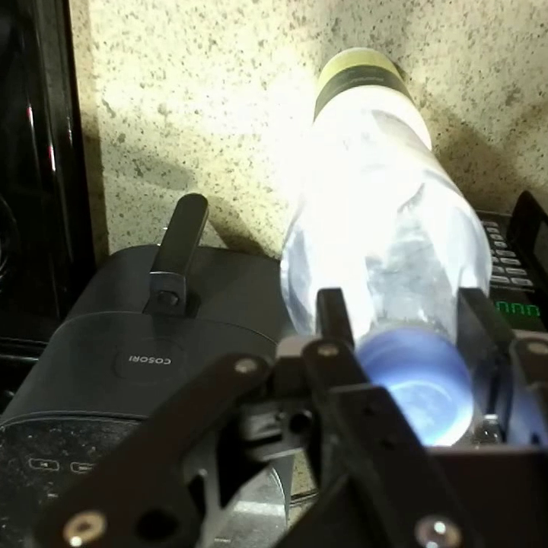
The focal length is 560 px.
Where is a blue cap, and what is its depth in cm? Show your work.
Location: (409, 360)
Edge pixels: (386, 331), (466, 429)
Size in pixels = sqrt((466 - 386)^2 + (429 - 331)^2) = 127 px
Actual size ≈ 3.4 cm
Distance from the camera = focal length * actual size / size in pixels = 560 * 3.4 / 127 = 15.0 cm
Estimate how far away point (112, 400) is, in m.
0.425
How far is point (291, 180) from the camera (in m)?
0.611
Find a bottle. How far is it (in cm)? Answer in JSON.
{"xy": [386, 237], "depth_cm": 17.9}
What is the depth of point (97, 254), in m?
0.659
